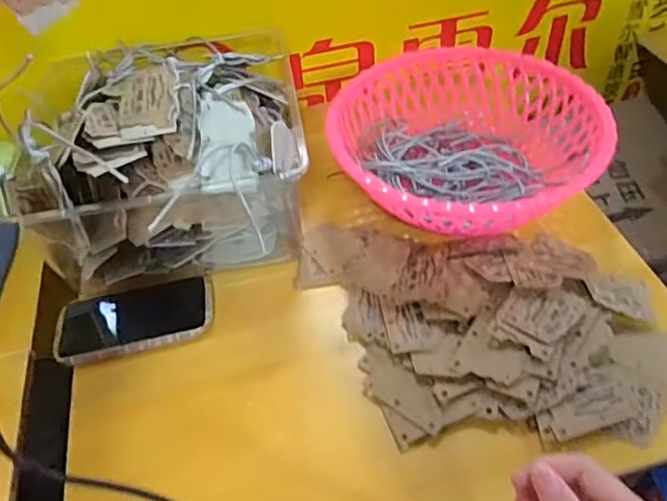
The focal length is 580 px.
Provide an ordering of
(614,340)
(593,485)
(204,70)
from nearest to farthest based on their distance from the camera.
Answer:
(593,485), (614,340), (204,70)

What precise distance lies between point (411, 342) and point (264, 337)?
0.485 ft

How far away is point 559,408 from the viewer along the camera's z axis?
50.0 centimetres

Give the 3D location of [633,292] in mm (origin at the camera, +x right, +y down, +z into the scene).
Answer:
(303, 42, 581)

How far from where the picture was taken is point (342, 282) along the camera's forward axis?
0.622 metres

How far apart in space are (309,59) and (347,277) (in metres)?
0.390

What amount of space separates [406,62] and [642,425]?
497mm

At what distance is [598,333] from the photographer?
54.2 centimetres

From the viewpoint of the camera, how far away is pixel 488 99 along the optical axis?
0.763 meters

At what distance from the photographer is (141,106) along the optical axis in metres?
0.548

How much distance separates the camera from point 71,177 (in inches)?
22.11

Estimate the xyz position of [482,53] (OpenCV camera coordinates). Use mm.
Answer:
(197, -262, 748)

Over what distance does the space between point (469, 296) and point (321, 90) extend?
444 millimetres

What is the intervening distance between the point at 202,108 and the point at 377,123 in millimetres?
273

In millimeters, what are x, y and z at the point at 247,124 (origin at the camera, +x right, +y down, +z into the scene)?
(-82, -120, 543)

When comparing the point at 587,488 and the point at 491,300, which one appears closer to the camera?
the point at 587,488

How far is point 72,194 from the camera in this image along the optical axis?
563mm

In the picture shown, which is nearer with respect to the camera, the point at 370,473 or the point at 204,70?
the point at 370,473

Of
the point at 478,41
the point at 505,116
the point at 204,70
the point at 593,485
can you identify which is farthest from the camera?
the point at 478,41

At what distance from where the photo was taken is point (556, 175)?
670mm

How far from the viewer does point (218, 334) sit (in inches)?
23.18

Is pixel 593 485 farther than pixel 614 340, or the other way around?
pixel 614 340

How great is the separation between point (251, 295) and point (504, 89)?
1.410 feet
